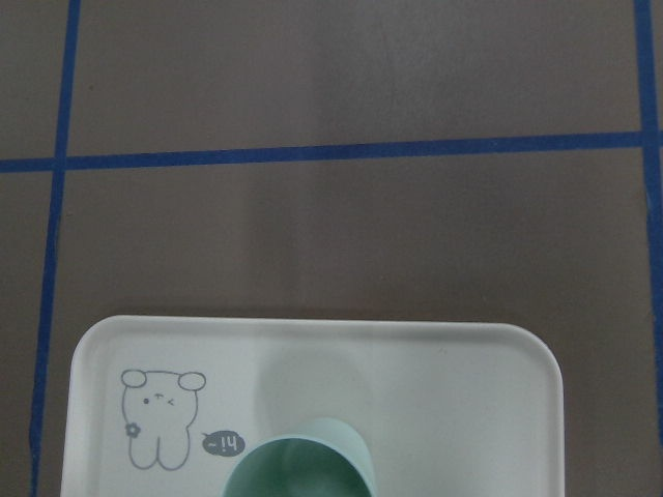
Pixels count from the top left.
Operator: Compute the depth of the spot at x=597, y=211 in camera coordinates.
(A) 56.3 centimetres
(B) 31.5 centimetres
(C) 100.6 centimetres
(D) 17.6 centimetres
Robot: (B) 31.5 centimetres
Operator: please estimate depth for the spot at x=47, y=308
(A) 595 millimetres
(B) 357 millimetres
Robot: (B) 357 millimetres
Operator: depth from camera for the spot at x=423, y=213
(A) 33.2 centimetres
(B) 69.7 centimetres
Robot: (A) 33.2 centimetres
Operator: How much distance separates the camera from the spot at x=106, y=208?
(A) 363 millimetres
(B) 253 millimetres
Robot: (A) 363 millimetres
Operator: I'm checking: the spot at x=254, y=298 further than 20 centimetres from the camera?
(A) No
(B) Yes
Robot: (B) Yes
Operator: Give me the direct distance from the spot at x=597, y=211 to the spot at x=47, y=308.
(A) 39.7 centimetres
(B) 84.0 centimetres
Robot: (A) 39.7 centimetres
